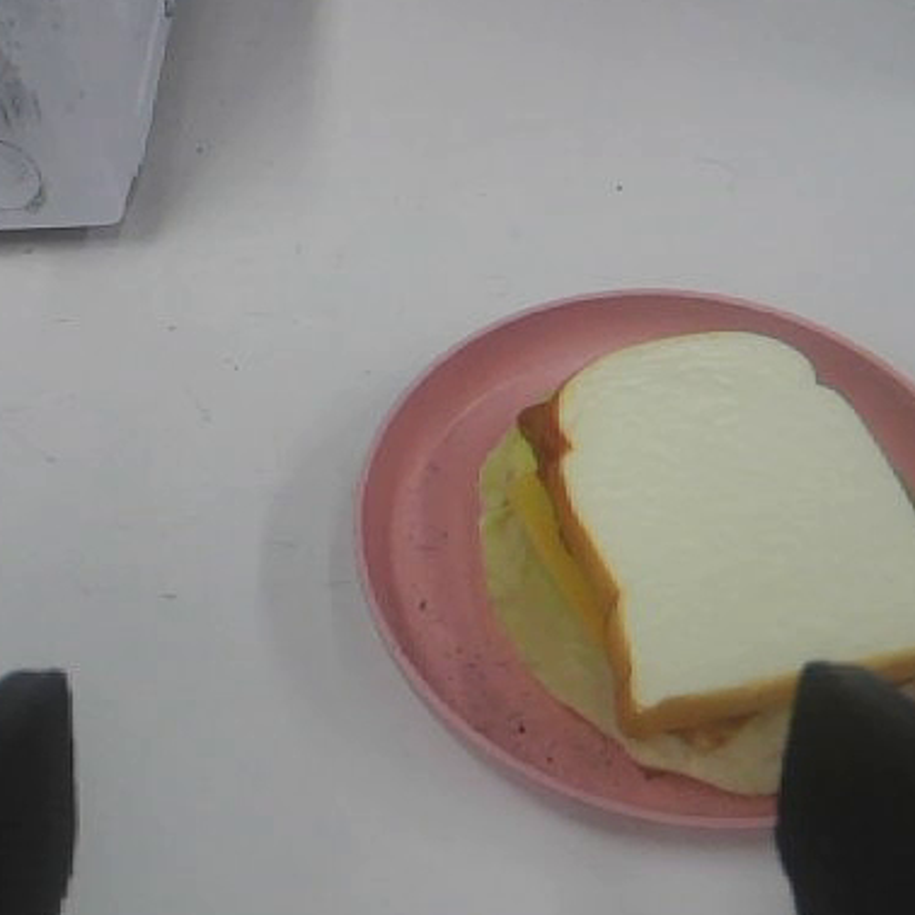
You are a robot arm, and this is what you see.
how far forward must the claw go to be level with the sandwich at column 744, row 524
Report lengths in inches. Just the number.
8.9
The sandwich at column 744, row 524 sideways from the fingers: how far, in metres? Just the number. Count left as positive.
-0.100
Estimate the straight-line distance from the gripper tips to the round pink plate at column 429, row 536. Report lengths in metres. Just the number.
0.297
